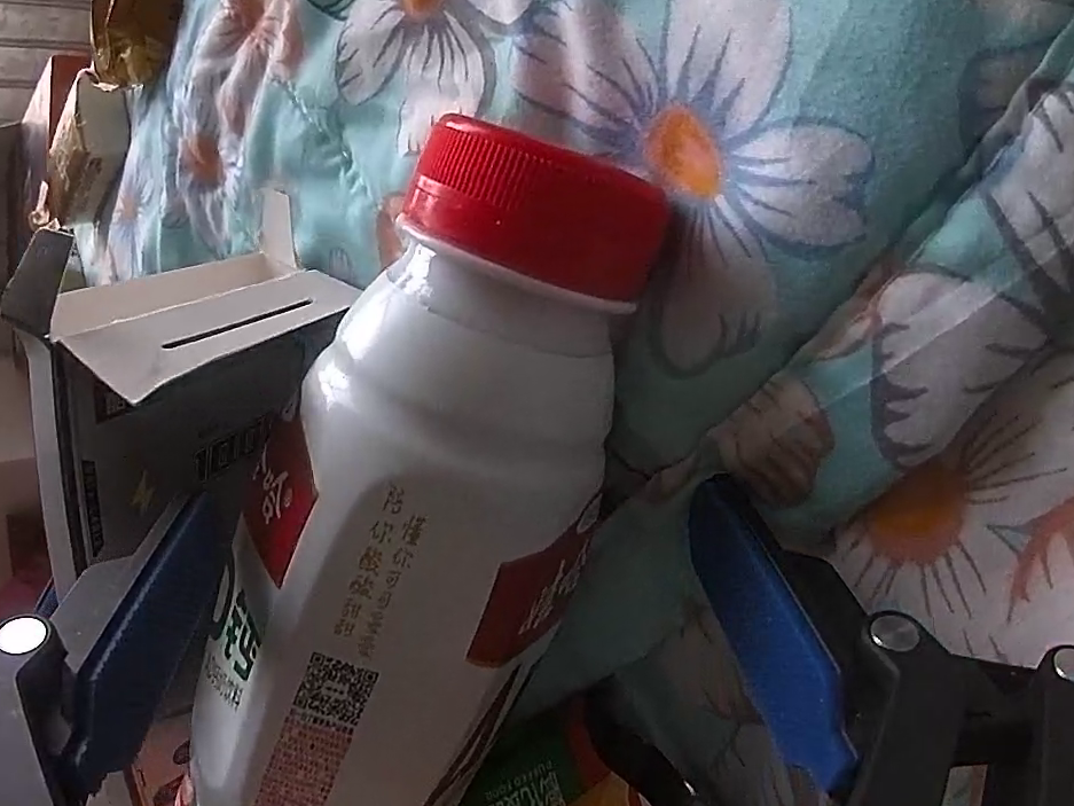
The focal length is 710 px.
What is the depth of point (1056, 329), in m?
0.068
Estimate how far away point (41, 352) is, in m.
0.116
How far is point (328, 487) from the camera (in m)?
0.101
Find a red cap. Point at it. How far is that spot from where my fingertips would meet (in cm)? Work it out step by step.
Where the fingertips would meet: at (454, 503), depth ≈ 12.9 cm
Red cap: at (562, 218), depth ≈ 9.6 cm
Ahead = object depth - fingertip depth = 9.6 - 12.9 = -3.3 cm
Right of the fingertips ≈ 1.4 cm
Down from the fingertips ≈ -4.9 cm
Total distance = √(ahead² + right² + down²) = √((-3.3)² + 1.4² + (-4.9)²) = 6.1 cm
